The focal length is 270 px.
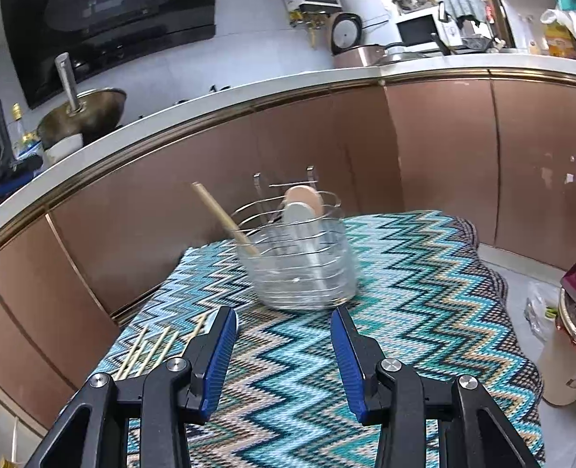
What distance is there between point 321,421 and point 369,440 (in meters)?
0.05

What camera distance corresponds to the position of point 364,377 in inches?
2.69

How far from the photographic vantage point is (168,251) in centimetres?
60.5

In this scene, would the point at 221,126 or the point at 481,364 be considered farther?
the point at 221,126

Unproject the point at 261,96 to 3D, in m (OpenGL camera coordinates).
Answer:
(-0.068, 0.365, -0.642)

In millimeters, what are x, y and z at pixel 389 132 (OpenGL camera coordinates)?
(413, 417, -981)

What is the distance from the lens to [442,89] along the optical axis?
28.51 inches

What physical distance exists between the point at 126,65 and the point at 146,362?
1.16 metres

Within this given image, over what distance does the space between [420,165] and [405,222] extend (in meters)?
0.66

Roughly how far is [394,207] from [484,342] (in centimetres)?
96.3

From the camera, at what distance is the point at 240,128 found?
64.1 centimetres

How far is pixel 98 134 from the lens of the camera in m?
0.63

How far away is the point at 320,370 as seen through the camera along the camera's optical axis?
0.835 ft

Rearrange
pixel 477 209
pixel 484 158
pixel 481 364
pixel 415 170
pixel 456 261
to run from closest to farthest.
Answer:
pixel 481 364 → pixel 456 261 → pixel 484 158 → pixel 477 209 → pixel 415 170

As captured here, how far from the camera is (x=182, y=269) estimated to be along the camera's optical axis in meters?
0.56

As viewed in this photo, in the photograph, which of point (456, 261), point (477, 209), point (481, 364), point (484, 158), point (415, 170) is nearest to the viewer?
point (481, 364)

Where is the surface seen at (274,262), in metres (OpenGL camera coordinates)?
(-0.016, -0.033, -0.316)

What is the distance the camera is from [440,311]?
0.879ft

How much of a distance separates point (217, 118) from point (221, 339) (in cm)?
62.1

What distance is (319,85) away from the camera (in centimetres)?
74.1

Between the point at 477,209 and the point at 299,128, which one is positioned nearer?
the point at 299,128

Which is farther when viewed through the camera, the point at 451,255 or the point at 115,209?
the point at 115,209

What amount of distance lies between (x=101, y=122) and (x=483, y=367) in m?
0.96
